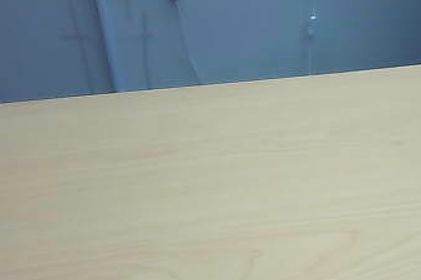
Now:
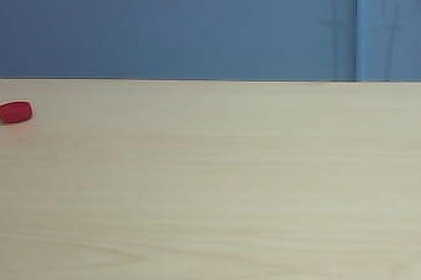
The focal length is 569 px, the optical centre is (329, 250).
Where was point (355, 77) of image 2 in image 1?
[113, 89]
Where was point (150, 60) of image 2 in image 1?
out of view
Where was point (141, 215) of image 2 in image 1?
out of view
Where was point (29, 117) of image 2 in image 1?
out of view
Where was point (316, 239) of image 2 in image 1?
[19, 270]
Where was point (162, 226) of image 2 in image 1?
out of view
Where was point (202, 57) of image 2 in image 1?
out of view
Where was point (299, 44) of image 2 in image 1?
[43, 60]
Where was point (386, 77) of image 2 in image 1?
[148, 86]
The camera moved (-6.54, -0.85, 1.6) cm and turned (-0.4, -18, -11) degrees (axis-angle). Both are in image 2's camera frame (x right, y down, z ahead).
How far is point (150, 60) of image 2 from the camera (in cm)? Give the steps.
In image 1: out of view, so can't triangulate
Depth ≈ 184.5 cm
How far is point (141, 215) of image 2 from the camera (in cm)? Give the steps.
In image 1: out of view, so can't triangulate
Depth ≈ 42.9 cm
